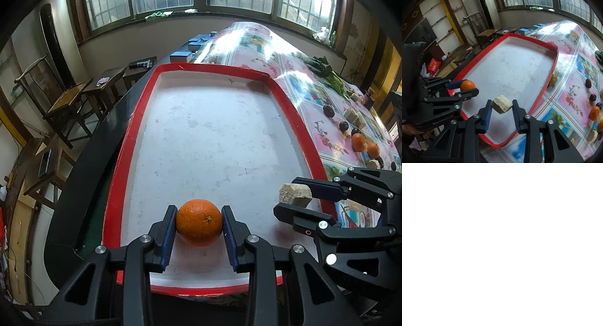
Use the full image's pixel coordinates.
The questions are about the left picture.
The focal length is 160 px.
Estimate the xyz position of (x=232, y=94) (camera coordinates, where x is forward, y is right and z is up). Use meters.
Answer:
(0.225, 0.052, 0.121)

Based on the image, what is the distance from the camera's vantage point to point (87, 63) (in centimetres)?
107.1

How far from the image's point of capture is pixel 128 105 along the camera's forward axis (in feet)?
0.725

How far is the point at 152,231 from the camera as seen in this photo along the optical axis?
0.088 m

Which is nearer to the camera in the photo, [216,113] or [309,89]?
[216,113]

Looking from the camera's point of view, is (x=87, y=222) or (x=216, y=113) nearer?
(x=87, y=222)

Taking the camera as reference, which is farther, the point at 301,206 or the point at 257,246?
the point at 301,206

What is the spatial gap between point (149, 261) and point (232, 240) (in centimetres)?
4.7

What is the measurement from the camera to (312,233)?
0.082 metres

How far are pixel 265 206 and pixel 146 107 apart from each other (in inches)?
7.58

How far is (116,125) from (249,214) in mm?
210

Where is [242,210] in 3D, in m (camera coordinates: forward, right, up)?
(0.136, 0.040, -0.038)

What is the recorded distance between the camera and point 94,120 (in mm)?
1355

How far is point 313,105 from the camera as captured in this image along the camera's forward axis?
0.781ft

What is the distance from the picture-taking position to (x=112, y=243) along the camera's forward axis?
10.4cm

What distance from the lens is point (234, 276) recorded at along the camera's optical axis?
10.7 cm

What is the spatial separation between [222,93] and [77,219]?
0.270 metres

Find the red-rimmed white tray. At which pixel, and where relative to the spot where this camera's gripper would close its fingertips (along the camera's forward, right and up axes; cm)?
(286, 102), offset (5.7, 13.0, 13.5)
